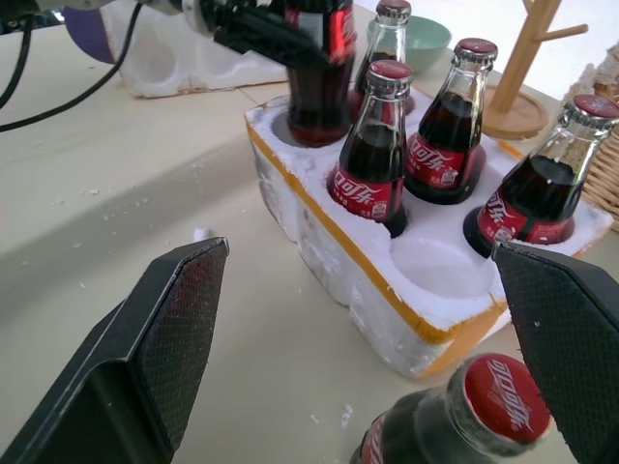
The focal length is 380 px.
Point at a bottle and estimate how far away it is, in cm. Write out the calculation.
Position in the image: (446, 159)
Endpoints: (441, 203), (458, 42)
Span in the image = √((458 − 441)² + (203 − 42)²) = 162 px
Physical span ≈ 11.3 cm
Distance from the camera = focal length × physical span ÷ span in the image = 380 × 11.3 ÷ 162 = 26.5 cm
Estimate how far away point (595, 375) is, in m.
0.06
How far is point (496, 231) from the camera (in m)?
0.26
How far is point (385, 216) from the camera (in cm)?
26.6
